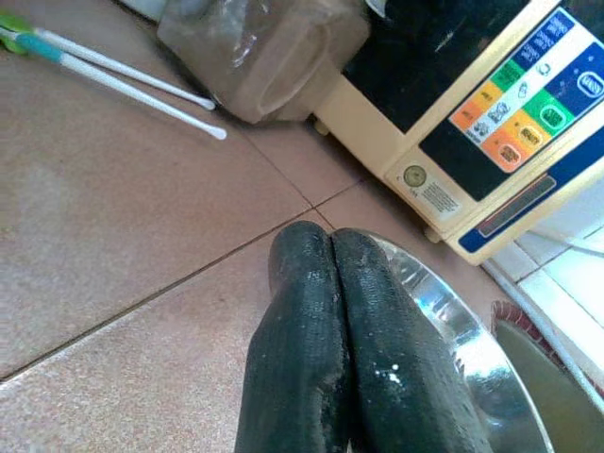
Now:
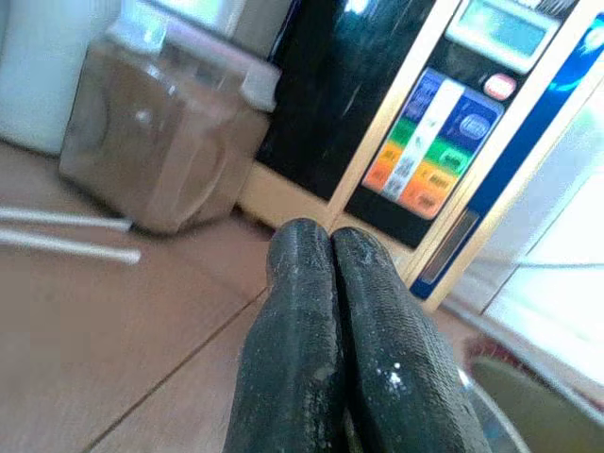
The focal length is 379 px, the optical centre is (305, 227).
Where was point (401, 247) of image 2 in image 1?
[466, 194]
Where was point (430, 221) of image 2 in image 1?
[507, 174]
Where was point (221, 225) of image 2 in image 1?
[295, 129]
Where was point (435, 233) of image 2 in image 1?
[507, 189]
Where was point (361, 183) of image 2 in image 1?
[448, 118]
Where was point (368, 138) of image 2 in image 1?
[470, 72]
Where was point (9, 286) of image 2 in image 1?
[114, 130]
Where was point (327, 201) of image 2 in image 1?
[405, 129]
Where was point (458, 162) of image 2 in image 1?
[558, 120]
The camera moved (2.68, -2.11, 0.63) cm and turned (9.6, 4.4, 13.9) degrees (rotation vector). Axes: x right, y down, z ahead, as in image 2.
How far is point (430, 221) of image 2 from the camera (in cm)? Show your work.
Match in image 1: (507, 174)
Lens distortion: small
Corrected for the turn = (507, 174) rotated by (-9.6, -4.4, -13.9) degrees = (458, 197)
Shift in x = 458 - 430 = 28 px
Pixels from centre = 458 - 305 = 153 px
Depth = (focal length * move right - pixels from centre * move ahead) / shift = (379 * 2.68 - 153 * 0.63) / 28 = (1015.72 - 96.39) / 28 = 919.33 / 28 = 32.8 cm
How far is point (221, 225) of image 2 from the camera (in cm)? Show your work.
Match in image 1: (295, 129)
Lens distortion: small
Corrected for the turn = (295, 129) rotated by (-9.6, -4.4, -13.9) degrees = (251, 202)
Shift in x = 251 - 221 = 30 px
Pixels from centre = 251 - 305 = -54 px
Depth = (focal length * move right - pixels from centre * move ahead) / shift = (379 * 2.68 - (-54) * 0.63) / 30 = (1015.72 - (-34.02)) / 30 = 1049.74 / 30 = 35.0 cm
